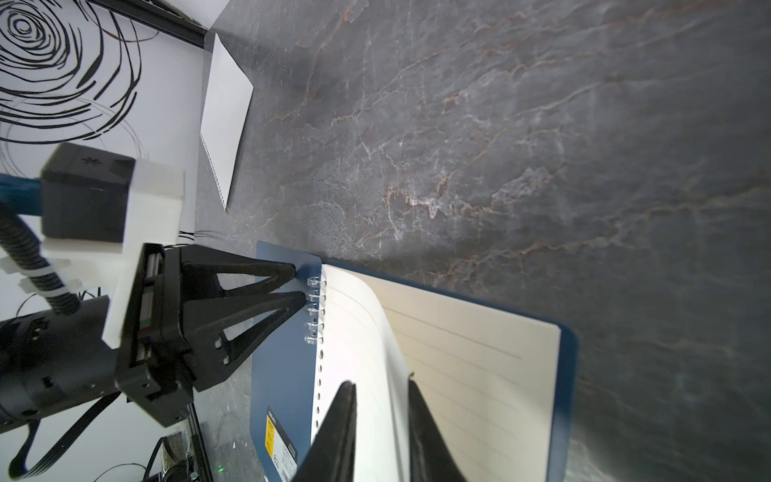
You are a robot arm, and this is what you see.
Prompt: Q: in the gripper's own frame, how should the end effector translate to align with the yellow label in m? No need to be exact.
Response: Left by 0.11 m, down by 0.19 m.

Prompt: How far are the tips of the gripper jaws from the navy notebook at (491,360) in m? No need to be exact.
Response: Approx. 0.05 m.

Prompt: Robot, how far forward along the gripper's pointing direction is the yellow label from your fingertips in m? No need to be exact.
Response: Approx. 0.10 m.

